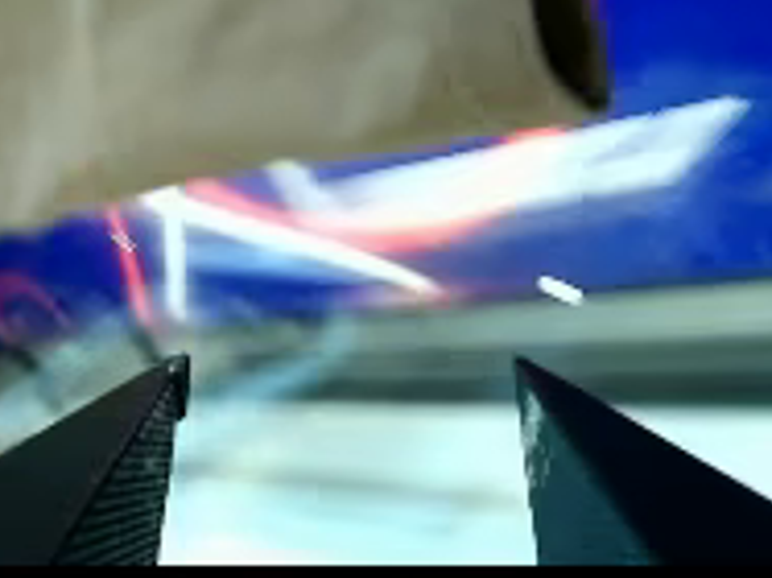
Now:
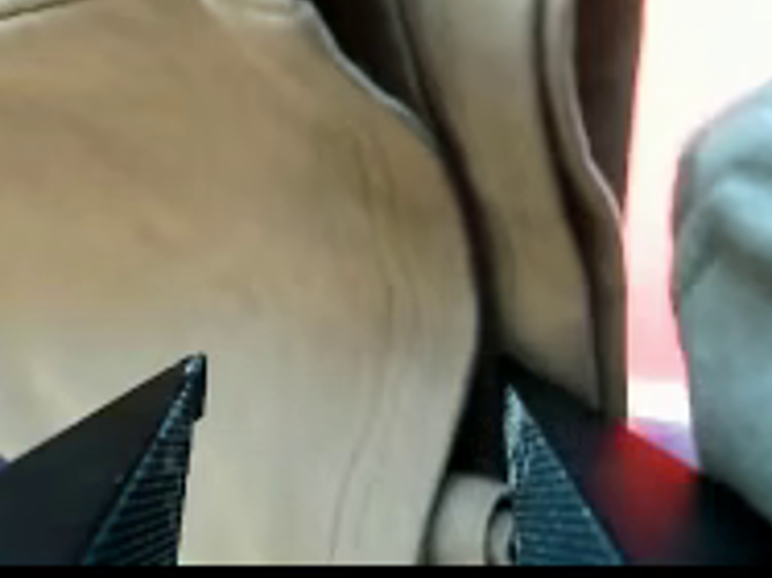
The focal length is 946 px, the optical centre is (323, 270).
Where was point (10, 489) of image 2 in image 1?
on the gripper
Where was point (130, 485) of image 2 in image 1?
on the gripper
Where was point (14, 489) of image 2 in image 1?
on the gripper
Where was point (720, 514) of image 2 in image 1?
on the gripper
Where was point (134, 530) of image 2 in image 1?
on the gripper
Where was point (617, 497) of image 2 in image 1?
on the gripper
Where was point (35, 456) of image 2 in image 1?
on the gripper
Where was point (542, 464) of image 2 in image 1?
on the gripper
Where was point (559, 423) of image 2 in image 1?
on the gripper
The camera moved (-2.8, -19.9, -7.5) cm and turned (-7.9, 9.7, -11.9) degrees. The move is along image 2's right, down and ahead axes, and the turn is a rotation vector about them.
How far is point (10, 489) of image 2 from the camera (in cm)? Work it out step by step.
In image 1: it moves with the camera, so can't triangulate
Depth ≈ 11.6 cm
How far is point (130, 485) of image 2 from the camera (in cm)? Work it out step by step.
In image 1: it moves with the camera, so can't triangulate
Depth ≈ 12.7 cm
